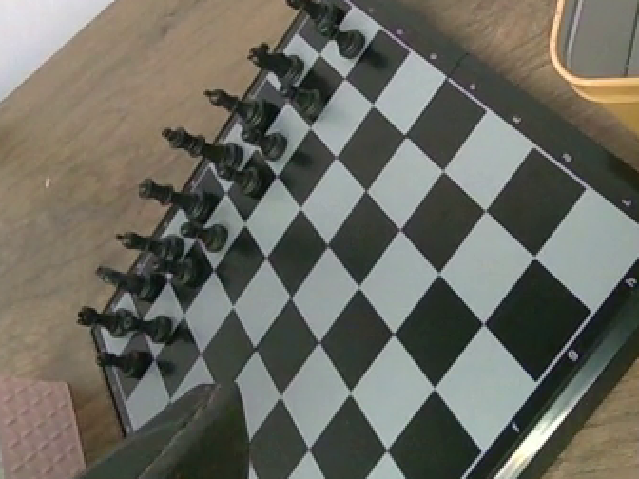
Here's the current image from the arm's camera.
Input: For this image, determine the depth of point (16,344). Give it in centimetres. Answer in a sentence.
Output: The estimated depth of point (16,344) from the camera is 62.4 centimetres.
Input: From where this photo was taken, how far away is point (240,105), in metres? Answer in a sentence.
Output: The estimated depth of point (240,105) from the camera is 0.428 metres.
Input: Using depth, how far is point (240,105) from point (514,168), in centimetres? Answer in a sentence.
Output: distance from point (240,105) to point (514,168) is roughly 19.5 centimetres
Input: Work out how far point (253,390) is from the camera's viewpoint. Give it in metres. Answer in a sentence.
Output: From the viewpoint of this photo, point (253,390) is 0.365 metres away.
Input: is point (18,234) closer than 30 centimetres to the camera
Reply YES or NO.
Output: NO
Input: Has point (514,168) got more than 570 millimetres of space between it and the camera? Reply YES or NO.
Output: NO
